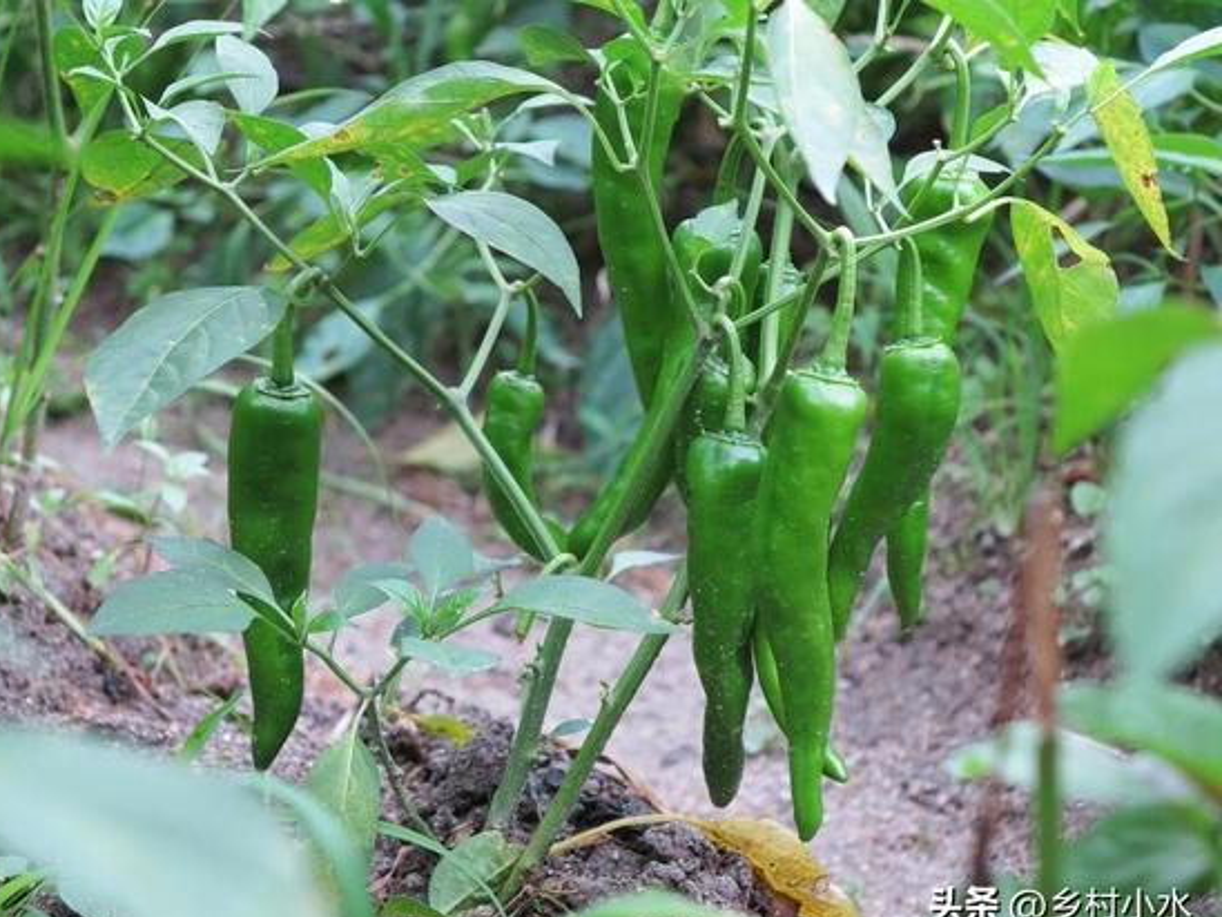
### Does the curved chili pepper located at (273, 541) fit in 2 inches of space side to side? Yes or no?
yes

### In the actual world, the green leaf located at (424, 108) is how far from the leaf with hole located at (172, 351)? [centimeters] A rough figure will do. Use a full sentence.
The distance of the green leaf located at (424, 108) from the leaf with hole located at (172, 351) is about 11 centimeters.

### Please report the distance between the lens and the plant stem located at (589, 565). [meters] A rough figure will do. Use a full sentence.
The plant stem located at (589, 565) has a depth from the camera of 0.90 meters.

